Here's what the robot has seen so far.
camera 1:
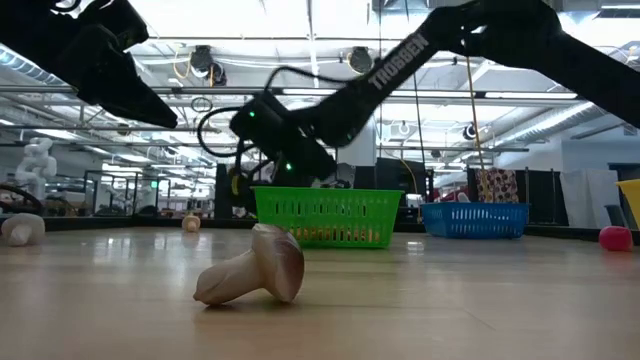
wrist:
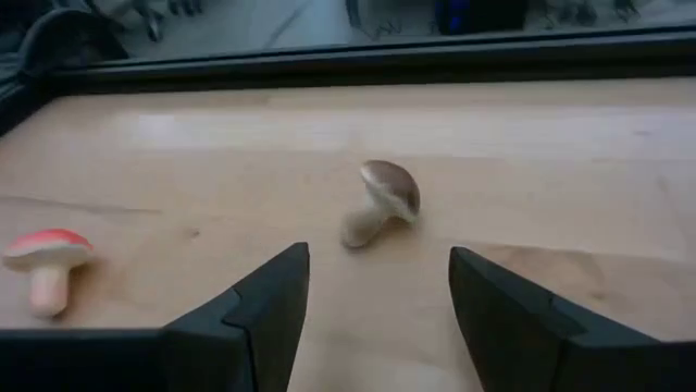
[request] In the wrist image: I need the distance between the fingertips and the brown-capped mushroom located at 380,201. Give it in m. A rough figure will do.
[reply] 0.04 m
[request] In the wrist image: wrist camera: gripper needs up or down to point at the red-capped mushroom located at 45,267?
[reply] down
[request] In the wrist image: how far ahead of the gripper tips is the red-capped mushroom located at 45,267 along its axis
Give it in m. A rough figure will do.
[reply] 0.04 m
